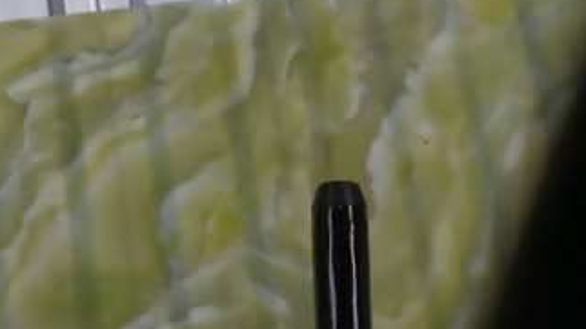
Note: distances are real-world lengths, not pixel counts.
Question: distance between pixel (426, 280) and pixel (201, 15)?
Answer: 7.0 in.

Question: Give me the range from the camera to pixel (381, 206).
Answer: 16.0 in.

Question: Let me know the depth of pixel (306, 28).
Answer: 16.9 in.

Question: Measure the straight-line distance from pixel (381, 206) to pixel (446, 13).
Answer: 4.3 in.

